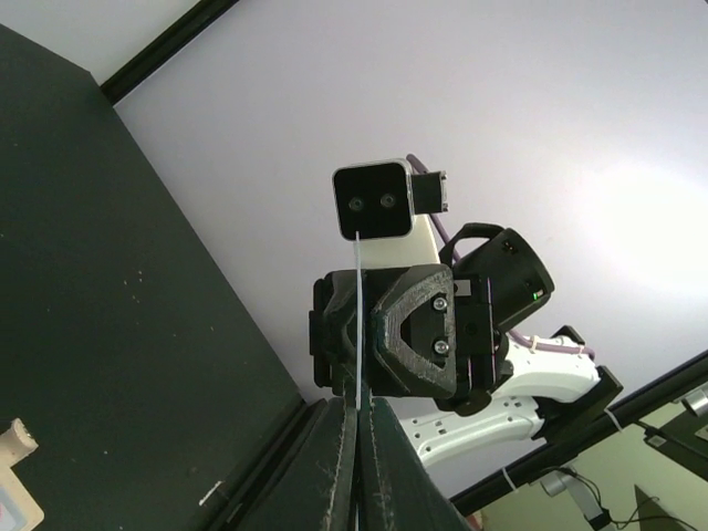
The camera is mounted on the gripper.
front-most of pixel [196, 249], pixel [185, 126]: Pixel [196, 249]
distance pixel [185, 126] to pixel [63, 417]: 64cm
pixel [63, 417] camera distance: 34cm
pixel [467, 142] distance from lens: 76cm
